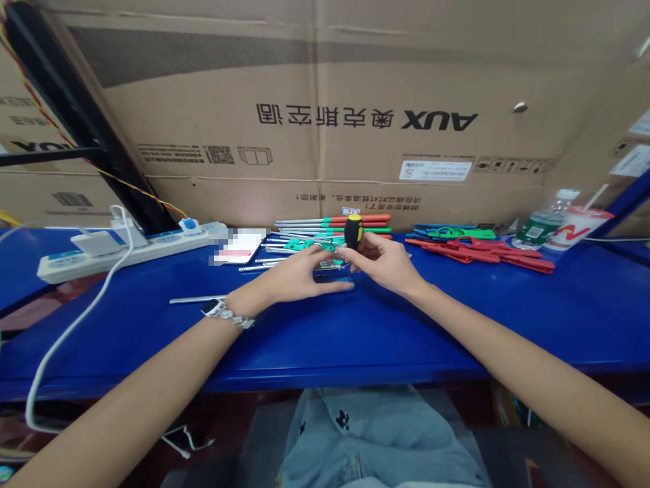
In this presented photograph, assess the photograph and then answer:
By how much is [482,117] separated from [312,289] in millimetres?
481

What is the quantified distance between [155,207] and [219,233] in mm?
181

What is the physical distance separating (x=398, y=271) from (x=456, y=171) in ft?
1.12

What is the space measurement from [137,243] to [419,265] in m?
0.56

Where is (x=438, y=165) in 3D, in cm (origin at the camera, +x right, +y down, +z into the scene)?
(23.6, -21.1, 42.1)

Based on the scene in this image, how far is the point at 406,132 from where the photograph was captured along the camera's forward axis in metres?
0.38

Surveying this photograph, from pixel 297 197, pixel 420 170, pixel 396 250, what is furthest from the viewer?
pixel 297 197

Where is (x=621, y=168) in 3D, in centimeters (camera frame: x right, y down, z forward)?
(66.3, -22.4, 41.1)

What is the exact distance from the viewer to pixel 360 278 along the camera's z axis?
36.3cm

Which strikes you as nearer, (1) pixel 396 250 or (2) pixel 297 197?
(1) pixel 396 250

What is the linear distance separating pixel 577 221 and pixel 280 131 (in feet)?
2.20

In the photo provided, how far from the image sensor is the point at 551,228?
429 mm

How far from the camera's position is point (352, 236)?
0.29 metres

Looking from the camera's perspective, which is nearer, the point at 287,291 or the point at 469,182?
the point at 287,291

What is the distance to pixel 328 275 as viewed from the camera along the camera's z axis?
407mm

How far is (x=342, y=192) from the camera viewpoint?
0.48 meters

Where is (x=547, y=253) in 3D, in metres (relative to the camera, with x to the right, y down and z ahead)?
(0.581, 0.034, 0.501)

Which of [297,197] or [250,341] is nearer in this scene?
[250,341]

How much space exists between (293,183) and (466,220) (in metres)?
0.45

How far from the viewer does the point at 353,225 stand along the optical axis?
0.28m

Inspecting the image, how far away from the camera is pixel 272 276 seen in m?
0.29

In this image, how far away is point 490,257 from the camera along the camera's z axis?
41.7 centimetres

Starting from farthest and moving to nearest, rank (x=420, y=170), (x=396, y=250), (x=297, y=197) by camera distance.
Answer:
(x=297, y=197) > (x=420, y=170) > (x=396, y=250)
